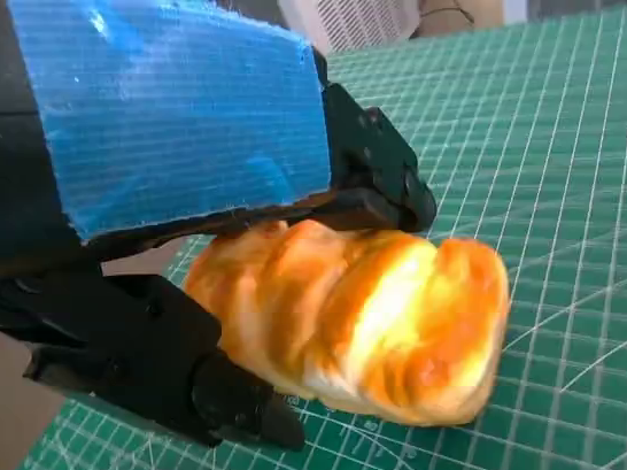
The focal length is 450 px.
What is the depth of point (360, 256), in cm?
13.7
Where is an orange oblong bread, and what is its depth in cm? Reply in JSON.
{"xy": [379, 322], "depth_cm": 12.3}
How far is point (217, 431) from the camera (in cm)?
9.4
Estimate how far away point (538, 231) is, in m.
0.168
